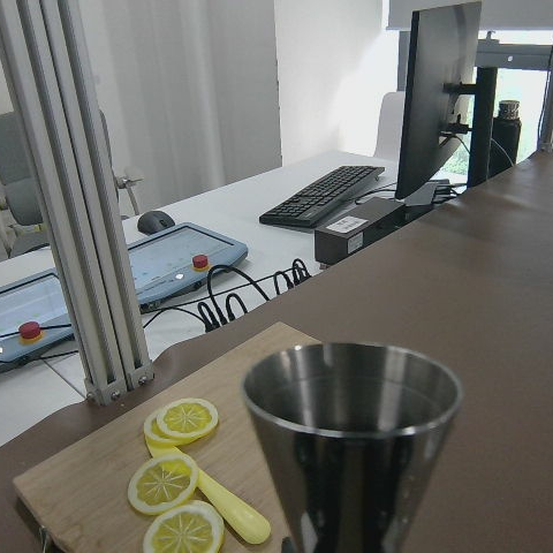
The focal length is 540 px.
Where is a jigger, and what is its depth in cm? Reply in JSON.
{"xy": [363, 475], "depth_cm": 18.3}
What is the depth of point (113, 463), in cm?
47.4
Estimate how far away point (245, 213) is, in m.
1.32
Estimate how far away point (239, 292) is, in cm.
96.7
